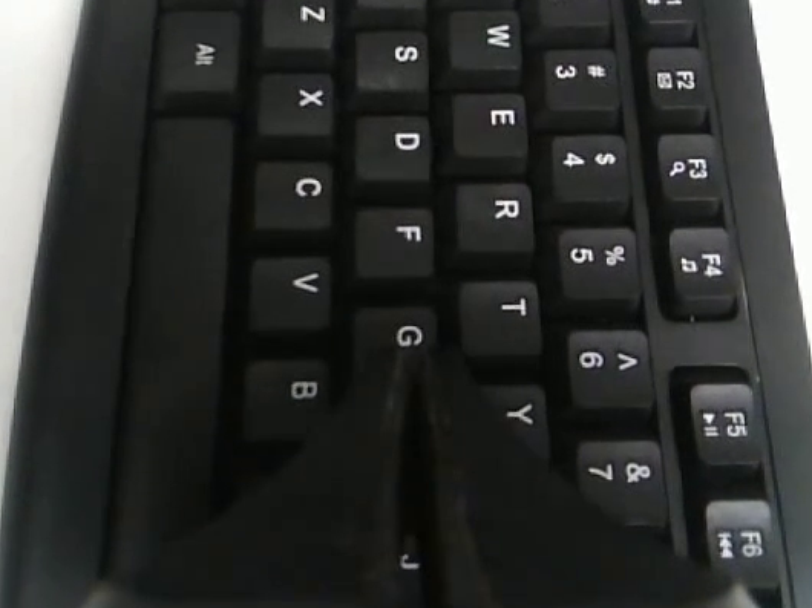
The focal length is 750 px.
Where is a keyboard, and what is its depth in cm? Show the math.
Location: (368, 123)
Opposite edges: (39, 261), (791, 261)
Span in pixels = 791 − 39 = 752 px
Real span ≈ 14.2 cm
Depth = focal length × real span / span in pixels = 750 × 14.2 / 752 = 14.2 cm
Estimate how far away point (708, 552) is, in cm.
12.5
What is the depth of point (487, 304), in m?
0.137
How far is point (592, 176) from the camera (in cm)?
14.5
